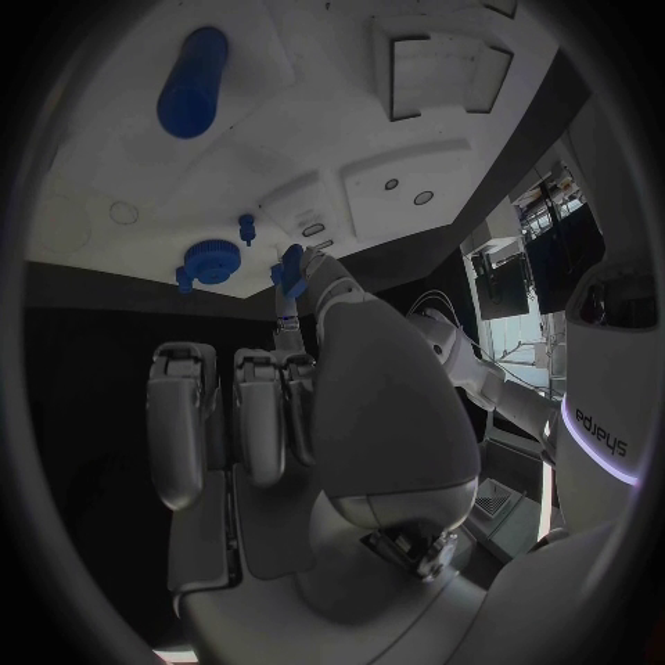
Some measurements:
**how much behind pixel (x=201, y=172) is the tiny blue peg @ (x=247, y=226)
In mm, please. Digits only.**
55

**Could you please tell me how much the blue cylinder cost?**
I'm sorry, but its price can't be told from the photo.

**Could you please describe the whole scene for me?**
A grey and white robot hand is seen close up beside a pale work surface holding several blue parts, including a cylinder and a toothed gear. Another part of the robot is visible on the right, with lettering and a glowing light strip. The surroundings are mostly dark, with some equipment in the background.

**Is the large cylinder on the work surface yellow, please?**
No, it isn't yellow.

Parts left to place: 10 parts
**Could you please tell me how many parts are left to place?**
There are 10 parts left to place.

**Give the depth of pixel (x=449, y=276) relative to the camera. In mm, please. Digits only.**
1151

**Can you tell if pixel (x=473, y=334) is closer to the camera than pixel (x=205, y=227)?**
No.

